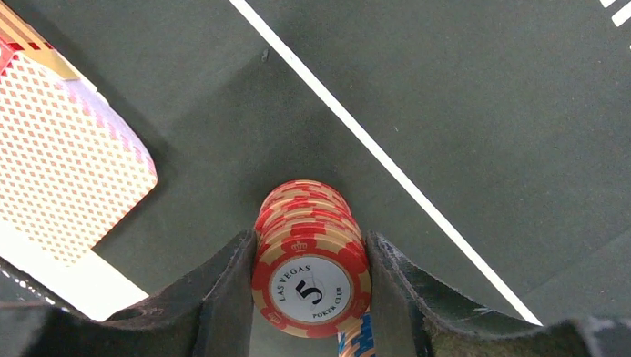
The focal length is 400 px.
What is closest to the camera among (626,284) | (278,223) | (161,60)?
(278,223)

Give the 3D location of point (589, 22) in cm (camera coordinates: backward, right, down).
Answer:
(-14.3, 9.9, -5.6)

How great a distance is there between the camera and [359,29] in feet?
0.483

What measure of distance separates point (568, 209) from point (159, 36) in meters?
0.182

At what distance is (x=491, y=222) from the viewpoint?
0.564 feet

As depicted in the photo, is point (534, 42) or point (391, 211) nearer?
point (534, 42)

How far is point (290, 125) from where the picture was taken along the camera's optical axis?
160mm

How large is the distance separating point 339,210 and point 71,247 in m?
0.114

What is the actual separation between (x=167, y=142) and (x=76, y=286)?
0.093 m

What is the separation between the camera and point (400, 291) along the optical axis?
0.090 metres

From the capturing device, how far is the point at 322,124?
16.0 cm

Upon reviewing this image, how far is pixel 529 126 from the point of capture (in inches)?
6.18

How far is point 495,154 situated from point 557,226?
0.151ft

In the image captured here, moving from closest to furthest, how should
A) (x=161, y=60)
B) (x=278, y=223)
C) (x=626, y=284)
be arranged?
(x=278, y=223)
(x=161, y=60)
(x=626, y=284)

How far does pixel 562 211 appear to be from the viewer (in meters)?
0.169

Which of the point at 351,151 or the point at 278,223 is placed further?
the point at 351,151

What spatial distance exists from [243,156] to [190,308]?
9.6 cm

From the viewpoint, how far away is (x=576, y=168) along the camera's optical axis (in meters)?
0.162

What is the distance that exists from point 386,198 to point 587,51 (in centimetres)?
9.3

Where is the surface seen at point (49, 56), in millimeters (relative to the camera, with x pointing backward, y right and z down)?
(-146, -98, -45)

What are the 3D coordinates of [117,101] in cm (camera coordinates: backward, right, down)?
(-15.9, -8.0, -3.1)

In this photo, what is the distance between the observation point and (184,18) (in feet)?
0.486

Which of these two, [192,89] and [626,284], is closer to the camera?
[192,89]
